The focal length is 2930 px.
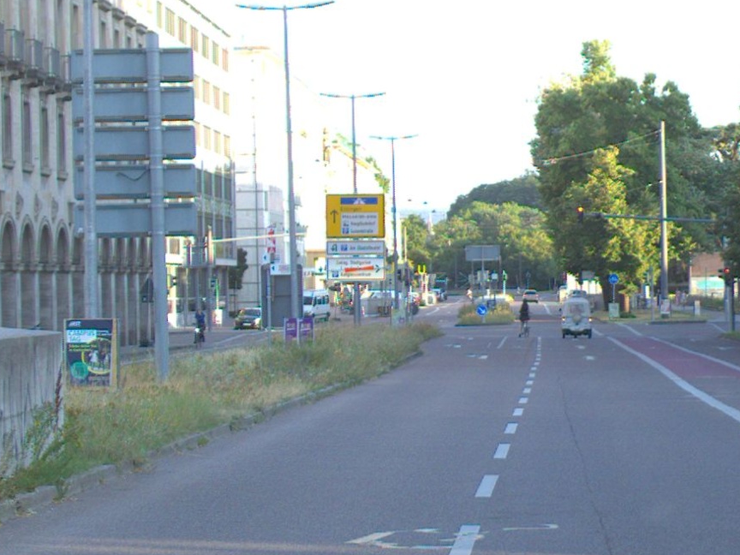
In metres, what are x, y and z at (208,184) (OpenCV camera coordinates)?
(-2.39, -1.38, 43.74)

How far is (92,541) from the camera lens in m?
19.3

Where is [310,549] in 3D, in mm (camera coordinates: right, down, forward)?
(-383, 1737, 18870)

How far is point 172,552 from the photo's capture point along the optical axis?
18684mm

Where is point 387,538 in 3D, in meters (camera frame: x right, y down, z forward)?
(0.12, 1.75, 19.84)

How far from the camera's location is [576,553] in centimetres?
1870

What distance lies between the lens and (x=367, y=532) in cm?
2054

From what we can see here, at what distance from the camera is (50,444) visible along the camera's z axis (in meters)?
22.2

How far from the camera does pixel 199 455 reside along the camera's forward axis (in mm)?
28663

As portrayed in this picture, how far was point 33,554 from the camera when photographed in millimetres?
18335

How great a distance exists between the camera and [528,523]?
21378 millimetres

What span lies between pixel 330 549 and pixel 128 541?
4.85ft

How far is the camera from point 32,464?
20.7m
